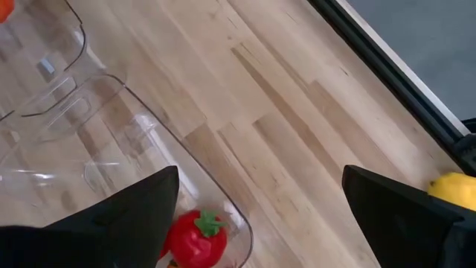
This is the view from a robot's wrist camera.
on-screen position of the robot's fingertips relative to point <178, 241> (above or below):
above
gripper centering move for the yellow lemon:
0.24 m to the right and 0.10 m down
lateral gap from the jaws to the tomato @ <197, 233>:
0.06 m to the left
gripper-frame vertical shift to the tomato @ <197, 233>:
0.14 m down
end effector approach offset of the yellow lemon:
0.15 m
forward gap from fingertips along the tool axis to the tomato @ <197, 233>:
0.12 m
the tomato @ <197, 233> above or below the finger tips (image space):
below
